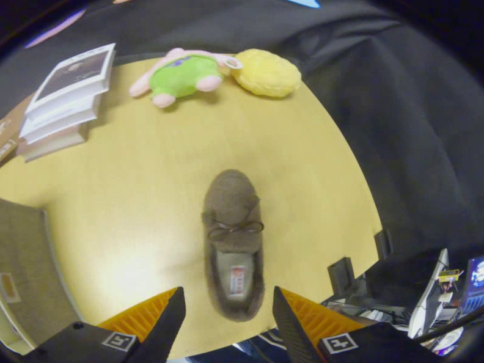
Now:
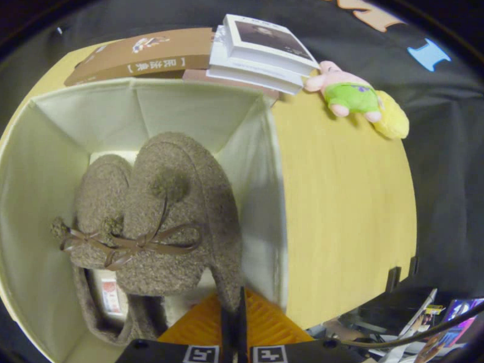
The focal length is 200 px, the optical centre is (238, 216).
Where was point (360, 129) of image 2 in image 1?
[220, 104]
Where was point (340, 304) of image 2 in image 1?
[234, 332]
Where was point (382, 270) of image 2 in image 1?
[309, 274]
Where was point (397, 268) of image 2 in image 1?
[343, 260]
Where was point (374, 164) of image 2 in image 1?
[250, 137]
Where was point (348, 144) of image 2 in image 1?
[194, 130]
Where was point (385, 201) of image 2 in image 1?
[282, 180]
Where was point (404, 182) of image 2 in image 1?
[323, 142]
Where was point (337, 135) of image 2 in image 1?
[174, 127]
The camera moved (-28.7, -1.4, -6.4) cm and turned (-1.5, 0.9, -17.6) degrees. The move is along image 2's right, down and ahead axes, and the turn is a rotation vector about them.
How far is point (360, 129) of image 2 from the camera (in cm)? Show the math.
Match in image 1: (220, 104)
Lens distortion: too large to triangulate
Depth ≈ 42.5 cm
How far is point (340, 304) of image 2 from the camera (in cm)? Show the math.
Match in image 1: (234, 332)
Lens distortion: too large to triangulate
Depth ≈ 34.3 cm
